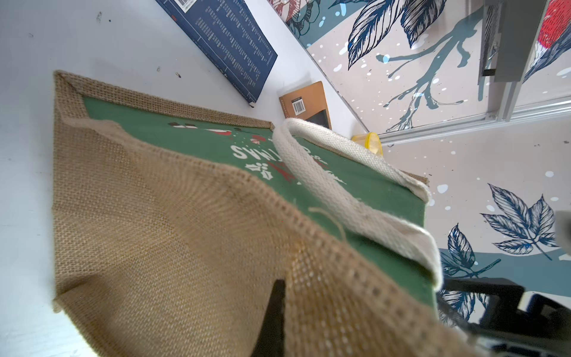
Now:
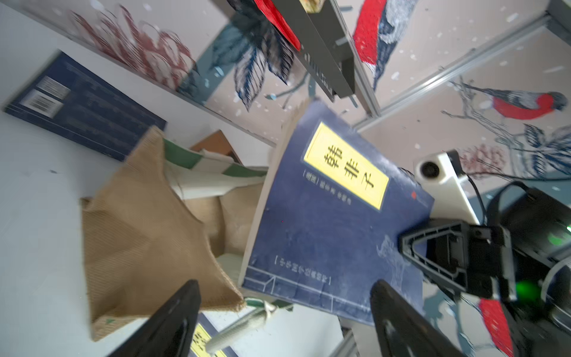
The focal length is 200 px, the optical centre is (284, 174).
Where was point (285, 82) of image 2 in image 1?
[411, 44]
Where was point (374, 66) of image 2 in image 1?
[544, 50]
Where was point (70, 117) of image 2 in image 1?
[201, 19]
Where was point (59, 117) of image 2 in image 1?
[191, 14]
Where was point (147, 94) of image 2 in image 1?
[265, 17]
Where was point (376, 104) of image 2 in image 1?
[512, 104]
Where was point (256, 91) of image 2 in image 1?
[370, 46]
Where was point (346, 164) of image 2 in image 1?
out of view
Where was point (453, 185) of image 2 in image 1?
out of view
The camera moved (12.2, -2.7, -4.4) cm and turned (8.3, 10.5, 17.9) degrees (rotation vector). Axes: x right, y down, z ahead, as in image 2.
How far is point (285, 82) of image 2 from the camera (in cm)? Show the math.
In image 1: (411, 44)
Lens distortion: small, but non-square pixels can throw off triangulation
Estimated depth: about 65.4 cm
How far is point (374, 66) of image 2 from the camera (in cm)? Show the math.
In image 1: (544, 50)
Lens distortion: small, but non-square pixels can throw off triangulation
Estimated depth: about 67.1 cm
